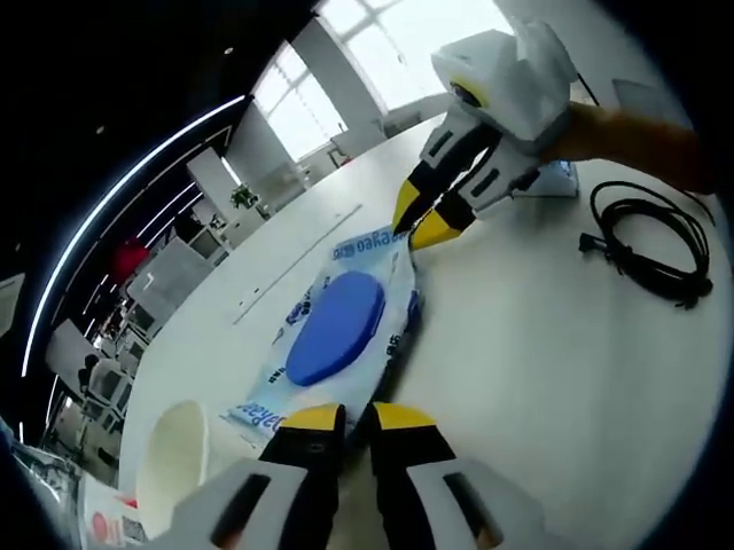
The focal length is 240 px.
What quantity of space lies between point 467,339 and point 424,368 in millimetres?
31

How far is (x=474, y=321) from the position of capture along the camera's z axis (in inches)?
5.52

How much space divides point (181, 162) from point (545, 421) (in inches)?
251.82

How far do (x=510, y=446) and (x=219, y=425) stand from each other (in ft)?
0.774

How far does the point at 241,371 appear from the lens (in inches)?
8.80

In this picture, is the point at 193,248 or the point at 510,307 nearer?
the point at 510,307

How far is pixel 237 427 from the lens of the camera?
13.1 centimetres

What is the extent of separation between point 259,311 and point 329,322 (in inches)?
6.48

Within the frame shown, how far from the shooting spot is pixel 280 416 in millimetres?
130

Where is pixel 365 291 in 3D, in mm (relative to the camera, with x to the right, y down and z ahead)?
(1, 0, 187)

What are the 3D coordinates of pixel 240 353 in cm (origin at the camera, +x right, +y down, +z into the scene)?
(-14.4, 7.2, 25.0)

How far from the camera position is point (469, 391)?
0.111 metres

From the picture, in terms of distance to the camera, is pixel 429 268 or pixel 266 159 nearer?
pixel 429 268

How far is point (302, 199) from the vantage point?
0.803 meters

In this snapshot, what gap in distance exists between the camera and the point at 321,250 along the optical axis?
34.2 centimetres

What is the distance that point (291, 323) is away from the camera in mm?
225

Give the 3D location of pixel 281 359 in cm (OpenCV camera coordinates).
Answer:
(-6.8, 5.6, 18.8)

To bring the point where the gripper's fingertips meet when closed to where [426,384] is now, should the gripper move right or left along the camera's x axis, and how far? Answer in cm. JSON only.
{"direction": "right", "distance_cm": 3.8}

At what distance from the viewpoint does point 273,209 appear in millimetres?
2400

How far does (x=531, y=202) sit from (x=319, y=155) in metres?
3.913

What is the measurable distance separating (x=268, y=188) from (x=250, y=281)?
7.731 feet

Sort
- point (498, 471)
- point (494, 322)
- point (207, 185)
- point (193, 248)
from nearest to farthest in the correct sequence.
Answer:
point (498, 471)
point (494, 322)
point (193, 248)
point (207, 185)

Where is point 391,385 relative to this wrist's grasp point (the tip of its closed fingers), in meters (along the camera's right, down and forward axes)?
(0.019, 0.006, 0.013)

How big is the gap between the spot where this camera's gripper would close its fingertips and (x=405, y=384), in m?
0.029

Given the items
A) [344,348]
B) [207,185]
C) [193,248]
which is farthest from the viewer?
[207,185]

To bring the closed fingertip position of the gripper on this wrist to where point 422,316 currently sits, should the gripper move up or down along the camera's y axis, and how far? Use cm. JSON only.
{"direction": "up", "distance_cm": 3.3}
